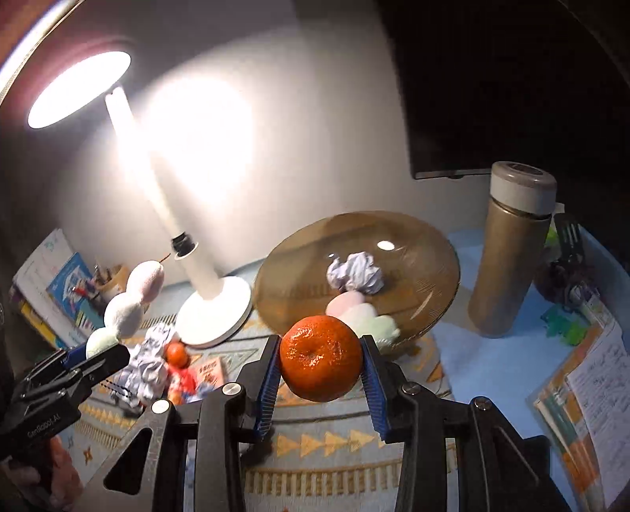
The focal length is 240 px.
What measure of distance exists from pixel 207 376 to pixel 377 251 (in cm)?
32.3

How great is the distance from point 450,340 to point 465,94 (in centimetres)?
29.7

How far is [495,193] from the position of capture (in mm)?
174

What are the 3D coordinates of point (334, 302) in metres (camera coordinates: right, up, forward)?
(0.026, -0.063, 0.328)

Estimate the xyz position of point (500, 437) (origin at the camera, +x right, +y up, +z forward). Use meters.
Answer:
(0.058, -0.055, 0.043)

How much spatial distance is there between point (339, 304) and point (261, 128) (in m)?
0.285

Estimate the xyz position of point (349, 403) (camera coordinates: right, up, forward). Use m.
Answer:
(0.038, -0.161, 0.231)

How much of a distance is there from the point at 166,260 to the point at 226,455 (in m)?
0.522

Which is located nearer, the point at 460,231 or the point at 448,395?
the point at 448,395

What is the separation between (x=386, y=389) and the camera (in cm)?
7.6

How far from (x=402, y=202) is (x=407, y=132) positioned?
0.176m

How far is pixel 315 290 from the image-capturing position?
15.17 inches

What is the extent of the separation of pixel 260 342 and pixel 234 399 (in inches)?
11.10

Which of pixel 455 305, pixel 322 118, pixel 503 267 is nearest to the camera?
pixel 503 267

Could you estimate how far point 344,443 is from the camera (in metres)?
0.194

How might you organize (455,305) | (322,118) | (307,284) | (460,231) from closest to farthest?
1. (455,305)
2. (322,118)
3. (307,284)
4. (460,231)

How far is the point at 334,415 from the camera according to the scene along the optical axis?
22.3cm

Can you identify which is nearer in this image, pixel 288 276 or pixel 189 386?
pixel 189 386

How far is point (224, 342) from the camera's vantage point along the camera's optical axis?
0.347 meters

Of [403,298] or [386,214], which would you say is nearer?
[403,298]

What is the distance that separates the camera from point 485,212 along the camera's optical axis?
1.320 ft

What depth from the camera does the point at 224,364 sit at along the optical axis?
1.025 ft

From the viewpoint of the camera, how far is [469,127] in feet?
0.709
